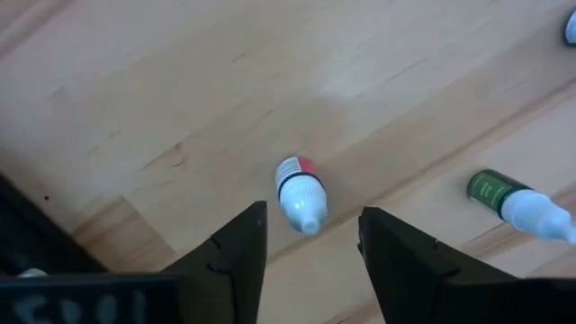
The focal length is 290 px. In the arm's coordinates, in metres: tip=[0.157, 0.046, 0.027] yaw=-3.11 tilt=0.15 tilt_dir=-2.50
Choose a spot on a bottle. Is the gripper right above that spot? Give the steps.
Bottle: pixel (300, 193)
Where the gripper would land: (317, 215)
Gap right in the picture ≈ -0.007 m
Gap up in the picture ≈ 0.009 m
Picture right, in the arm's axes = (cos(yaw), sin(yaw)) = (cos(-3.11), sin(-3.11)) = (-1.000, -0.032)
Picture up, in the arm's axes = (-sin(yaw), cos(yaw)) = (0.032, -1.000)
Move = gap right · picture right + gap up · picture up = -0.007 · (-1.000, -0.032) + 0.009 · (0.032, -1.000) = (0.007, -0.009) m
Goal = tip + move = (0.157, 0.046) + (0.007, -0.009) = (0.164, 0.037) m
Distance to move = √(0.007² + (-0.009)²) = 0.011 m
Lined up (within 0.02 m)? 0.011 < 0.02, so yes
